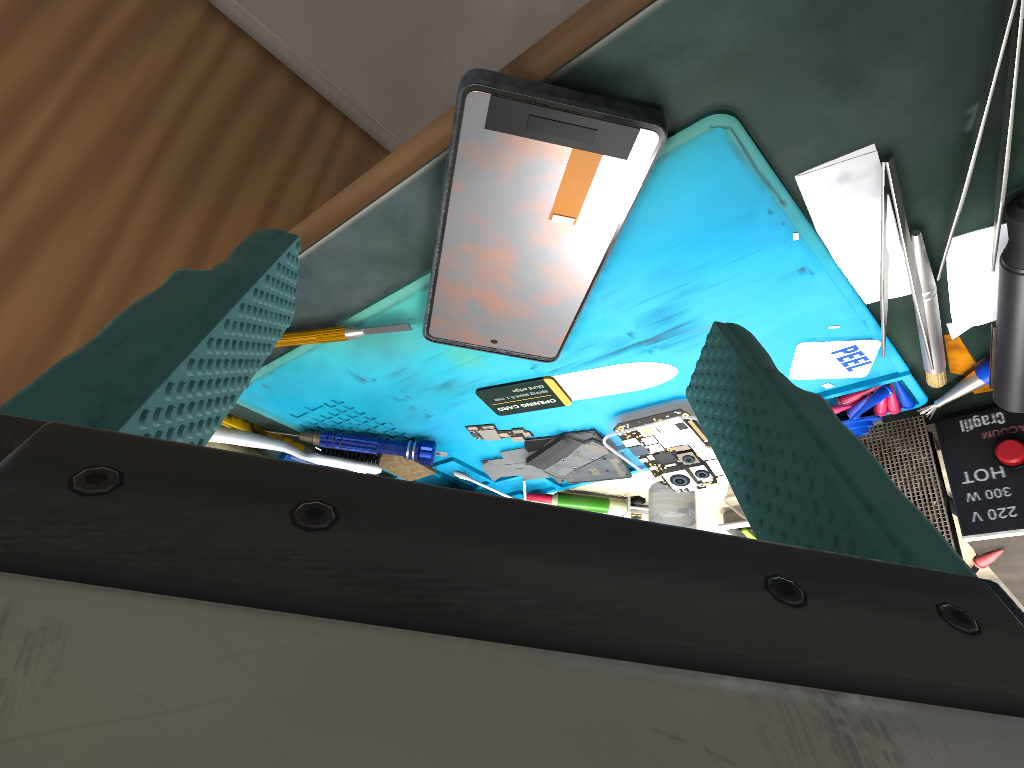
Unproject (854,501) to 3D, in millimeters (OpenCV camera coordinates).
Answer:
(58, 20, 116)

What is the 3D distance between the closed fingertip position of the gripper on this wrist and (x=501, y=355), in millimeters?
198

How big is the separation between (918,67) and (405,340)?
0.261 meters

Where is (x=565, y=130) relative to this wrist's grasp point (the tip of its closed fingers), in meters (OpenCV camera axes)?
(0.020, -0.070, 0.049)

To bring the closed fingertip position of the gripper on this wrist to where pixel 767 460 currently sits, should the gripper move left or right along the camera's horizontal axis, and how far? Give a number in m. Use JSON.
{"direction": "right", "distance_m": 0.055}

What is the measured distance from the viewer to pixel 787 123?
0.240 m

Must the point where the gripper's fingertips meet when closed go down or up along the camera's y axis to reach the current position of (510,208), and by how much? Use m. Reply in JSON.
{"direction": "up", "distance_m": 0.052}

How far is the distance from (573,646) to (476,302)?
27.2cm

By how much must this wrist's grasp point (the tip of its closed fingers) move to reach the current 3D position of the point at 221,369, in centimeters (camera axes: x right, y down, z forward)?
(-5.2, 1.5, -5.8)

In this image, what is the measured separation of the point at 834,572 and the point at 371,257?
279mm

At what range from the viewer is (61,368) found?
98 mm

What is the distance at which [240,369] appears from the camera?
0.458 feet

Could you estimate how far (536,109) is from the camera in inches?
9.00

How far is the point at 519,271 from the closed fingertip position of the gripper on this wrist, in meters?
0.123

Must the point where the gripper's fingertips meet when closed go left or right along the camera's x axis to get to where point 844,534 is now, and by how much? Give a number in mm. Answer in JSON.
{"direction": "right", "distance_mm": 57}

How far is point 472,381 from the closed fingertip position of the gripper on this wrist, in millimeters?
228

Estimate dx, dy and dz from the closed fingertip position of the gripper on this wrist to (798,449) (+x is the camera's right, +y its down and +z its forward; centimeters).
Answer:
(5.8, 3.0, -5.3)

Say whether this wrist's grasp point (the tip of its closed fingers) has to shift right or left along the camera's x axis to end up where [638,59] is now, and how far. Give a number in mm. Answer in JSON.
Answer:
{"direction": "right", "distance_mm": 44}

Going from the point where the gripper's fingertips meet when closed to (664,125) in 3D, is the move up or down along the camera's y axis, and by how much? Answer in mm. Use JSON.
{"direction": "up", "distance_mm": 71}

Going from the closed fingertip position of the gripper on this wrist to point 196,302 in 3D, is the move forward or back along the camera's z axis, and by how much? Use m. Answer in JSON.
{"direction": "back", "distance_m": 0.060}
